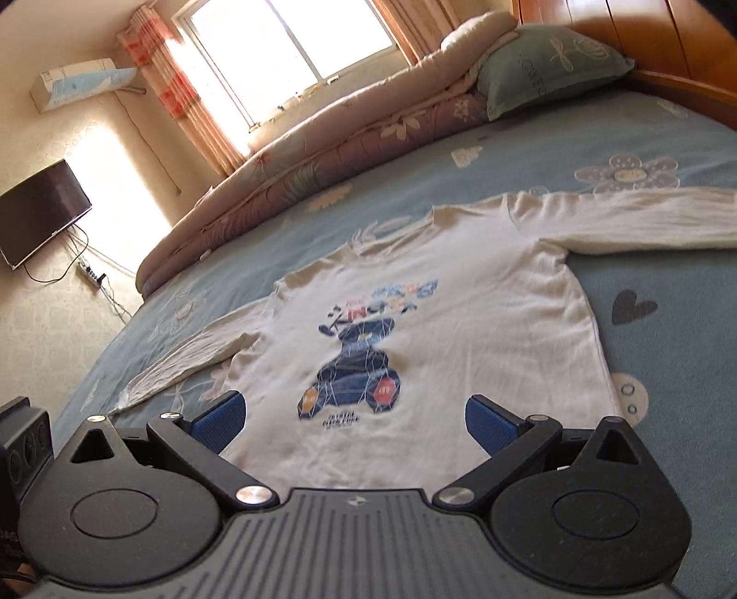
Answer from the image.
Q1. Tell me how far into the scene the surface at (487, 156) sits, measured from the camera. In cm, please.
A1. About 57.0 centimeters

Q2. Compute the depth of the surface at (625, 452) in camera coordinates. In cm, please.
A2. About 6.1 centimeters

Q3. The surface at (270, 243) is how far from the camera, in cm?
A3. About 82.0 centimeters

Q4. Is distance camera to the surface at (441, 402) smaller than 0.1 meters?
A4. No

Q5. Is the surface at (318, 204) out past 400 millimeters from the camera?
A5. Yes

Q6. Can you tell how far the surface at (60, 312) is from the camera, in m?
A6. About 1.404 meters

